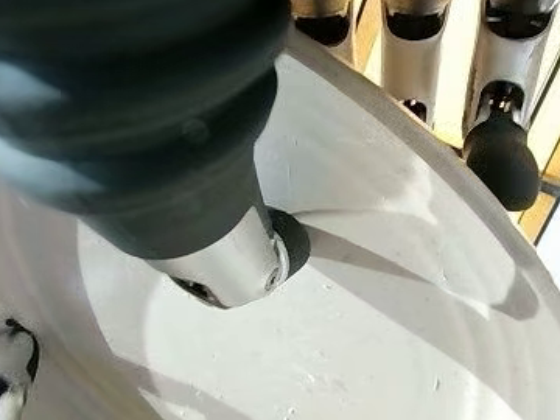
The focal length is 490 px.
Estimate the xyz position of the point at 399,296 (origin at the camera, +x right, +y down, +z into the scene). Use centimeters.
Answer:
(3.4, 2.4, 13.5)

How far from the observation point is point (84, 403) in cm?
19.6

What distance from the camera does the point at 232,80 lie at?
0.202 feet

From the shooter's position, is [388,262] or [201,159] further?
[388,262]

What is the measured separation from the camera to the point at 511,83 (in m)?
0.135

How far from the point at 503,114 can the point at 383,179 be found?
0.171 feet

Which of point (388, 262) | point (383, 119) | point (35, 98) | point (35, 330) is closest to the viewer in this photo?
point (35, 98)

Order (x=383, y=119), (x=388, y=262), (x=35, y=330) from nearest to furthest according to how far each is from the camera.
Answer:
(x=383, y=119) < (x=388, y=262) < (x=35, y=330)

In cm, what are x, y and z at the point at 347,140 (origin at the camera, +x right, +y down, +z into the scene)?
(1.4, -1.5, 10.4)

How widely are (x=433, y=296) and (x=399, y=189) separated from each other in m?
0.038

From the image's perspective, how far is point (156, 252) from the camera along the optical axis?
0.259ft

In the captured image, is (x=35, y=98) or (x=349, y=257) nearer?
(x=35, y=98)

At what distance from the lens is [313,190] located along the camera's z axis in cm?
12.1

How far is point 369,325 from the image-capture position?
146 millimetres

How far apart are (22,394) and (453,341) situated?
0.135 meters

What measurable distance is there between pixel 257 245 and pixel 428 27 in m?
0.082

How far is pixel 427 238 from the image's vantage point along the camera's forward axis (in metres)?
0.117

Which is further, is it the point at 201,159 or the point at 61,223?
the point at 61,223

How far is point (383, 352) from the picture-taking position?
149 millimetres

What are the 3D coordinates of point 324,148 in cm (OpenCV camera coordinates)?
(1.0, -1.4, 10.9)

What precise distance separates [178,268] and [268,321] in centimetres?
8.0

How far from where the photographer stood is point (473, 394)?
0.455 feet

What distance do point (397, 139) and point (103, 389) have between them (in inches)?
6.55
